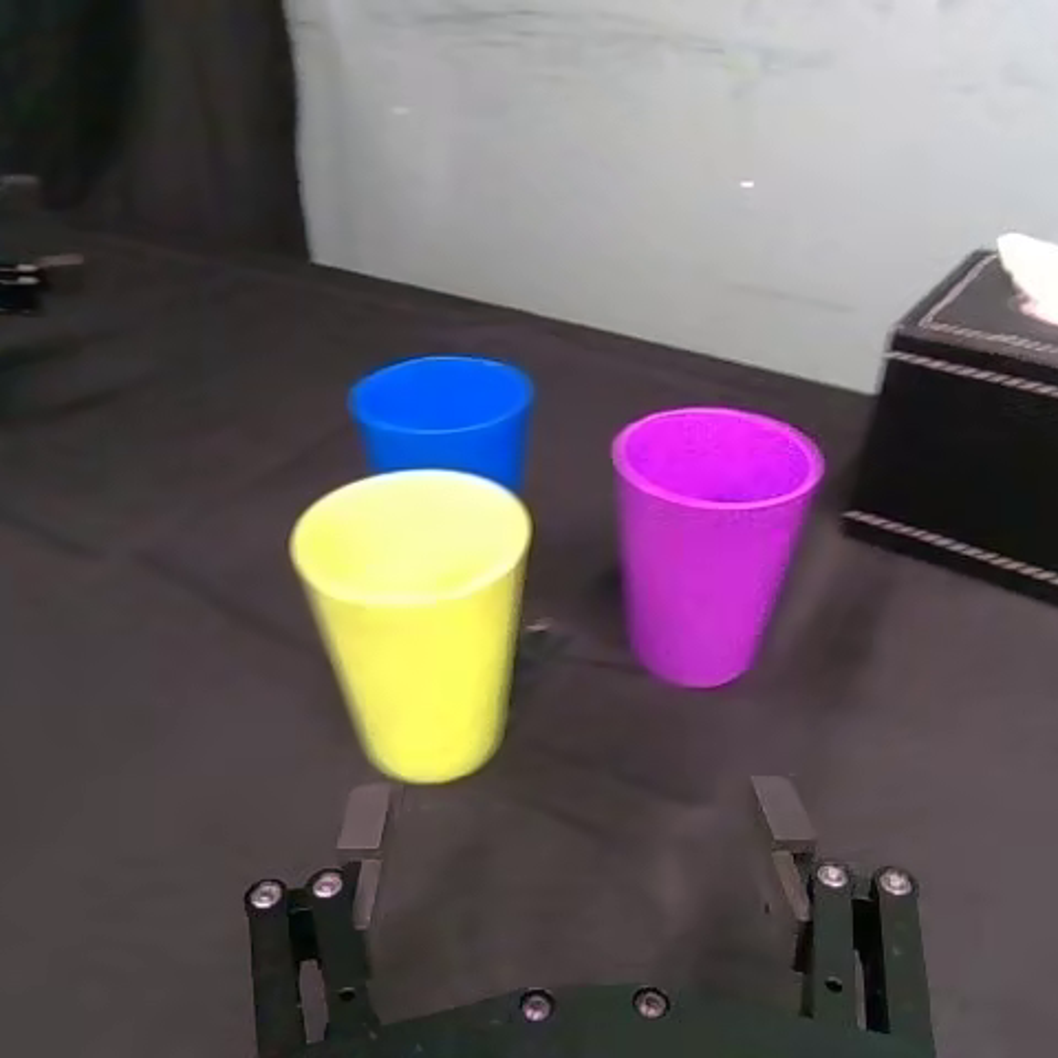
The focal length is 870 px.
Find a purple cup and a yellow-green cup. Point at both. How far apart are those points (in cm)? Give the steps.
Purple cup: at (719, 483), depth ≈ 31.3 cm
Yellow-green cup: at (411, 560), depth ≈ 27.3 cm
Difference in the image plane ≈ 11.0 cm
Depth difference = 31.3 - 27.3 = 4.0 cm
Total distance = sqrt(difference in the image plane^2 + depth difference^2) = sqrt(11.0^2 + 4.0^2) = 11.7 cm
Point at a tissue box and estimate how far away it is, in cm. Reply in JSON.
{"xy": [1039, 461], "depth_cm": 31.6}
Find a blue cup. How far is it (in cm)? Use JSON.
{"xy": [430, 413], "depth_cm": 35.4}
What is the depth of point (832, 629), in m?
0.331
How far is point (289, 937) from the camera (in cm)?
14.6
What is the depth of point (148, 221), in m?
0.942
